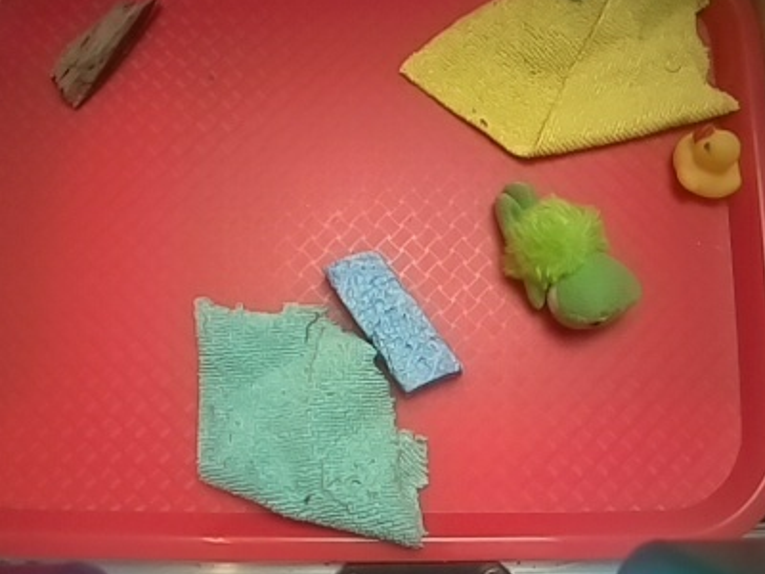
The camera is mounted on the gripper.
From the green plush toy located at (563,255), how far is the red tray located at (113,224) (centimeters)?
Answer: about 22.1 centimeters
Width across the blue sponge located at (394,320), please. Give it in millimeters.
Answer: about 29 millimeters
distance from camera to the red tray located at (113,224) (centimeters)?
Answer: about 31.8 centimeters
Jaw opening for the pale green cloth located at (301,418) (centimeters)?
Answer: about 9.3 centimeters
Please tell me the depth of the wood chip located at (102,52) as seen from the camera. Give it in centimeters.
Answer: about 31.8 centimeters
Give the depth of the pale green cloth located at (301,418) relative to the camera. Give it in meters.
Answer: about 0.292 meters
